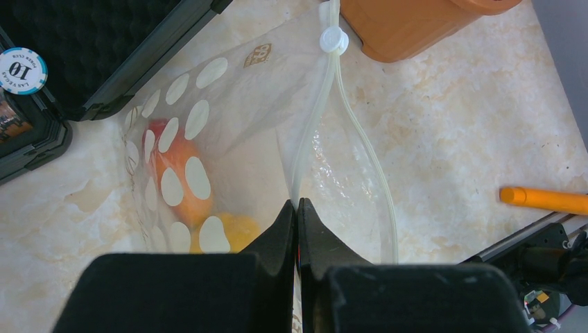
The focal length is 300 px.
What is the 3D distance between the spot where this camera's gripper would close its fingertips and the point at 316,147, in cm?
24.0

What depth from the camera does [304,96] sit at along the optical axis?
171 millimetres

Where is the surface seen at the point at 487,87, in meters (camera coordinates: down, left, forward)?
(-0.132, -0.316, 0.498)

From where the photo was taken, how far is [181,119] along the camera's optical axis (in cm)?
22.2

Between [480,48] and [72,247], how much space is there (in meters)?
0.641

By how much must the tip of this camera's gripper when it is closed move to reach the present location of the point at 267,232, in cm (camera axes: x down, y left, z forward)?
(0.2, 1.1, -4.9)

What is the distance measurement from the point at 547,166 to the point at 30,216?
2.405 feet

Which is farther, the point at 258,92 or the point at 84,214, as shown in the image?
the point at 84,214

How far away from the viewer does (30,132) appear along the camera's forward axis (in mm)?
256

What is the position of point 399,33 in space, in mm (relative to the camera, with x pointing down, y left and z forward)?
(-159, -121, 356)

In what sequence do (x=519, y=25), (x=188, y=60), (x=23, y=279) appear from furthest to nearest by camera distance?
1. (x=519, y=25)
2. (x=188, y=60)
3. (x=23, y=279)

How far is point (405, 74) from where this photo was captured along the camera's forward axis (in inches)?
17.73

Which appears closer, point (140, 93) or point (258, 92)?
point (258, 92)

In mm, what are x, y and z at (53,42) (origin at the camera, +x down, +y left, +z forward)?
(-112, 221, 267)

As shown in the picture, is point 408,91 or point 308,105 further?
point 408,91

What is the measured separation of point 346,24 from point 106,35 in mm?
302

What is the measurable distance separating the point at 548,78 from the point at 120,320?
729 mm

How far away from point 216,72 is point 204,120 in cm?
4.1

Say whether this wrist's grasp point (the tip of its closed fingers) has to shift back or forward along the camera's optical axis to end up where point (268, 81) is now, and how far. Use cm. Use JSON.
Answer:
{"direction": "forward", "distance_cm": 3.9}

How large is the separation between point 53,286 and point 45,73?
0.657 ft

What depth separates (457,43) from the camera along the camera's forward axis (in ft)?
1.612

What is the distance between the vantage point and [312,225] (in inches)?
4.26

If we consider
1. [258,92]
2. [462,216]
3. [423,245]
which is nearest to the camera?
[258,92]

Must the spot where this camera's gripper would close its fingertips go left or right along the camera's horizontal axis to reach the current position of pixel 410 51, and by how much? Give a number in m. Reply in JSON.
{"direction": "right", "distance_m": 0.148}

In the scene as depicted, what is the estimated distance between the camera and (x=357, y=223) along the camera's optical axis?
0.383 m

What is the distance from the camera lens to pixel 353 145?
40.3 centimetres

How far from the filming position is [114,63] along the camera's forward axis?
258 mm
